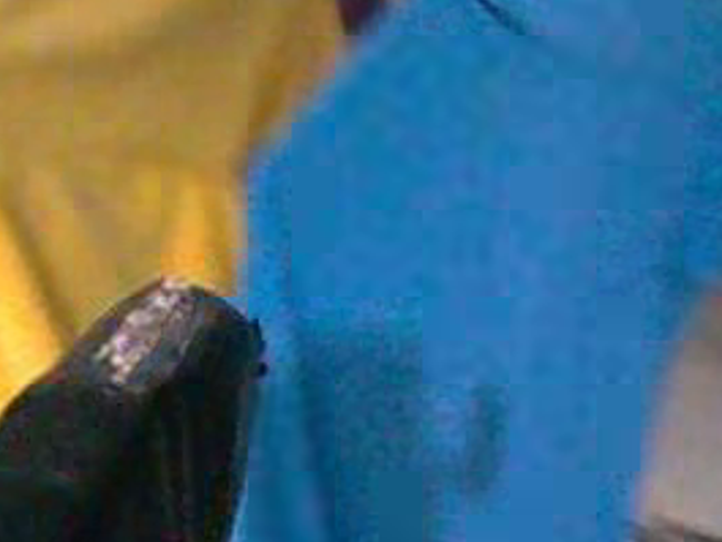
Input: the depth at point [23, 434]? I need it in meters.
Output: 0.077
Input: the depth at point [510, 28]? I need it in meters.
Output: 0.400
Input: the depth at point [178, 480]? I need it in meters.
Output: 0.081
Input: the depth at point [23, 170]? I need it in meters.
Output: 0.497
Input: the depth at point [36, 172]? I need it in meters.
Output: 0.501
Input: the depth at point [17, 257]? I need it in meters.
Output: 0.490
